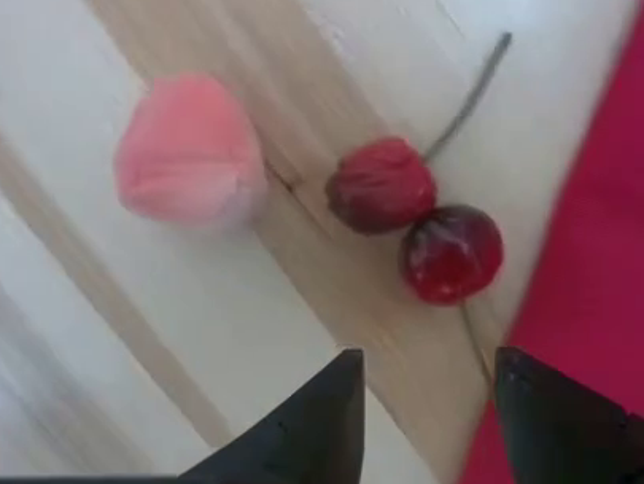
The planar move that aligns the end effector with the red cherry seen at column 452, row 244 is 4 millimeters right and 25 millimeters up.
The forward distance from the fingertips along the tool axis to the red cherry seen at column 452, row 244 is 6 millimeters.
